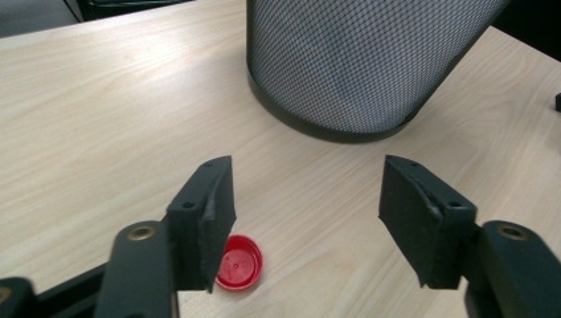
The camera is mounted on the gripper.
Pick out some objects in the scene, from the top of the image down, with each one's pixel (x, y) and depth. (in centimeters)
1. black mesh trash bin: [352, 70], 20.7 cm
2. red bottle cap: [242, 261], 18.1 cm

